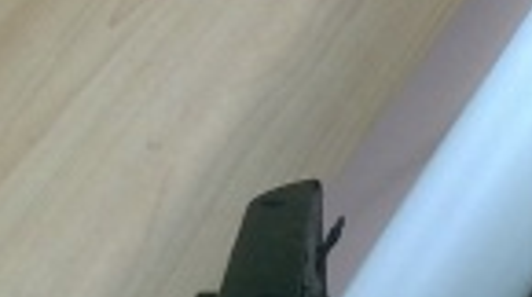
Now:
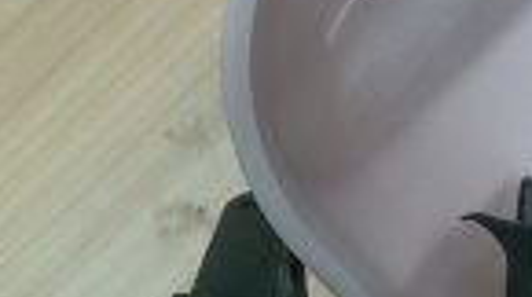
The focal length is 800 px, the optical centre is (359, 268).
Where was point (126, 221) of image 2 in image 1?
out of view
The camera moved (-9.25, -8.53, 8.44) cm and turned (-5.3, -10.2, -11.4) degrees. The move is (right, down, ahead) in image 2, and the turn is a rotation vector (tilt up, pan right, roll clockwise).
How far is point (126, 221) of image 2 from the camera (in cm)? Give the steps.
Same point in image 1: out of view, so can't triangulate
Estimated depth: about 28.1 cm
